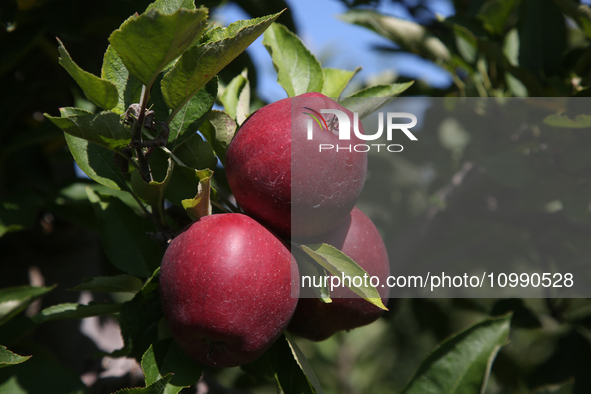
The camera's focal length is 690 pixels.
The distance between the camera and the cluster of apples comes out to 37 cm.
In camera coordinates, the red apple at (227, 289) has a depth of 36 cm.
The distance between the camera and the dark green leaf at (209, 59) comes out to 35 cm.
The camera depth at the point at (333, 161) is 38 cm.
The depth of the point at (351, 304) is 42 cm.
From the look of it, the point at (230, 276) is 36 cm from the camera.
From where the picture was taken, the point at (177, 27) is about 32 cm away.
